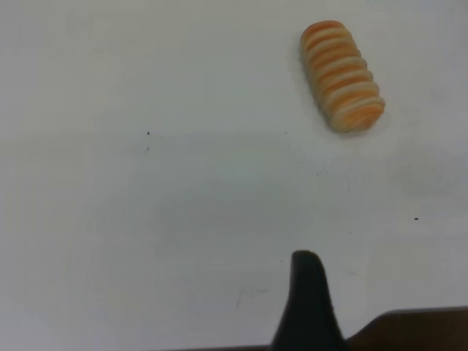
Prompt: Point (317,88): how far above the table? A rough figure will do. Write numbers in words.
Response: Two centimetres

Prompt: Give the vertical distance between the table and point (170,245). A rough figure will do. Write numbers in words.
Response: Zero centimetres

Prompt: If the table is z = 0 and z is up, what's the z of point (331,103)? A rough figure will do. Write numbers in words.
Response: Three centimetres

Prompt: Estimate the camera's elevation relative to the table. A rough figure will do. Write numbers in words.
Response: Forty-three centimetres

